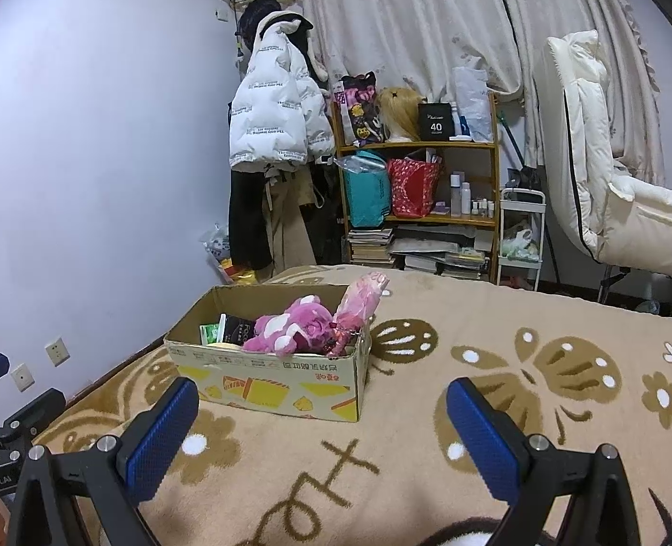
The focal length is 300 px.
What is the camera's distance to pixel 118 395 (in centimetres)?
36.9

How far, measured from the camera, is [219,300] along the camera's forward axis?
0.453 metres

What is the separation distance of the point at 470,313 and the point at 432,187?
32.71 inches

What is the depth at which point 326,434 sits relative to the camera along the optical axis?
1.017 ft

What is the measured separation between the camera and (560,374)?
0.321 meters

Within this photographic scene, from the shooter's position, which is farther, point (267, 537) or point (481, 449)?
point (267, 537)

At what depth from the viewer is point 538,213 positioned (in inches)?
37.58

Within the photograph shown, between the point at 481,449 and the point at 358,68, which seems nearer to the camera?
the point at 481,449

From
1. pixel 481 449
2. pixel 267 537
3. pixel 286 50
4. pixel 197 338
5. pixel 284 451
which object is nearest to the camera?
pixel 481 449

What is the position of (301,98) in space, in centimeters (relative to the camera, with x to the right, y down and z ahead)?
(-13.1, -71.2, 104.7)

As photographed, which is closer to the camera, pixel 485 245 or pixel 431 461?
pixel 431 461

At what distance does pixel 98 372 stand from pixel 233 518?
3.810 feet

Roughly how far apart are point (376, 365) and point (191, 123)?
139.2cm

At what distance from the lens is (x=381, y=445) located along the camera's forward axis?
286mm

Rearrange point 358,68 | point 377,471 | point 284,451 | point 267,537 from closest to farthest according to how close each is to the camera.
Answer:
point 267,537
point 377,471
point 284,451
point 358,68

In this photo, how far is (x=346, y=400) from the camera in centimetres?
30.8

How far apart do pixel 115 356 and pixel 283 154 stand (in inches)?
43.13

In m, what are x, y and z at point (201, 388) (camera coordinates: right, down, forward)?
(-0.184, 0.156, 0.352)

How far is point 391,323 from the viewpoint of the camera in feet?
1.645

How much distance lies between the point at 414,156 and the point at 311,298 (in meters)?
1.066

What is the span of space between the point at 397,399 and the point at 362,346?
9.2 cm

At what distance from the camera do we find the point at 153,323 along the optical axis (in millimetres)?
1153

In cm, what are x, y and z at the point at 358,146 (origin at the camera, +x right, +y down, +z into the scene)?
(9.9, -55.3, 120.8)
